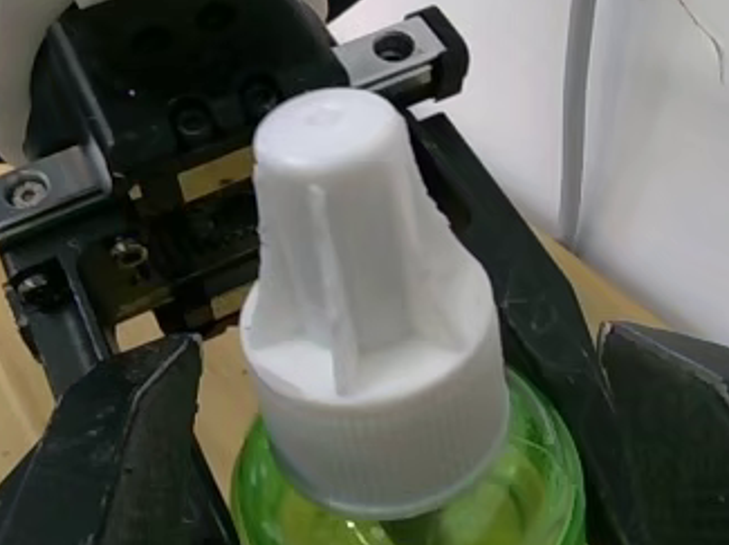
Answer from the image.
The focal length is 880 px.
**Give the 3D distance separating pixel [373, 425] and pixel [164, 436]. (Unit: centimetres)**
2.0 centimetres

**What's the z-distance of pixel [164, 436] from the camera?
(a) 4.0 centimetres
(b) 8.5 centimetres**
(b)

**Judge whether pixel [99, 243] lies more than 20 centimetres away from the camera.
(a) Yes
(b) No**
(b)

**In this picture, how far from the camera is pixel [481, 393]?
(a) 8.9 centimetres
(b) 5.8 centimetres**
(a)

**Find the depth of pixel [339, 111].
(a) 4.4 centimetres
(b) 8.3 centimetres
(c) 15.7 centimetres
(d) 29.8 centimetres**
(b)

